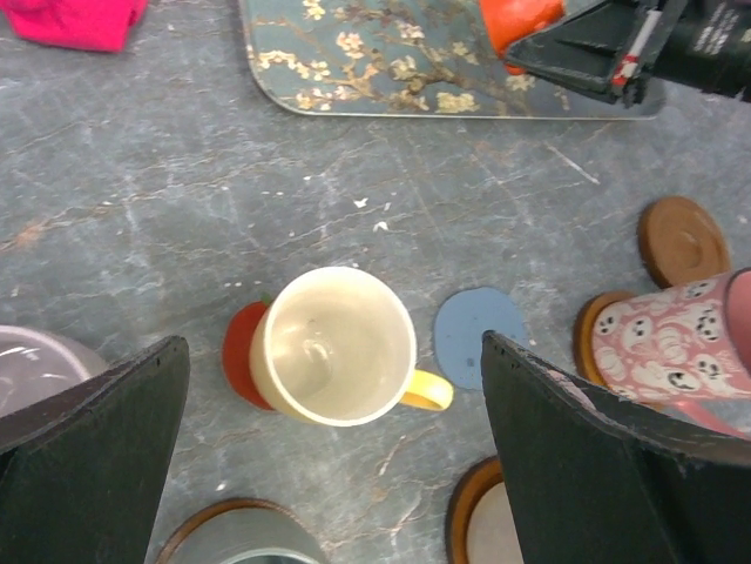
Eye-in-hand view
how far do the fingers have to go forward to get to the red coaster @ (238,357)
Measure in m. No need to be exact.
0.10 m along the approach axis.
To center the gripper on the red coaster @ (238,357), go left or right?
For the red coaster @ (238,357), it's left.
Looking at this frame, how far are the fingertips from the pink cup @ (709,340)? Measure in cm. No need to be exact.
That's about 30 cm.
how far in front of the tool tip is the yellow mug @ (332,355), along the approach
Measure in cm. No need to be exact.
Around 10 cm forward.
